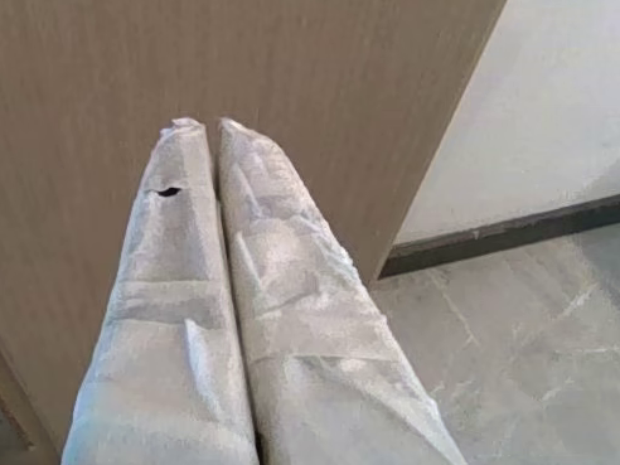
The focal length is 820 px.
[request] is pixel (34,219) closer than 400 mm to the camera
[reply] yes
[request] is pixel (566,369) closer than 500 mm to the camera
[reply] no
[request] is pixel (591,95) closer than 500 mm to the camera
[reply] no
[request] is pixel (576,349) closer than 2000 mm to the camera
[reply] yes
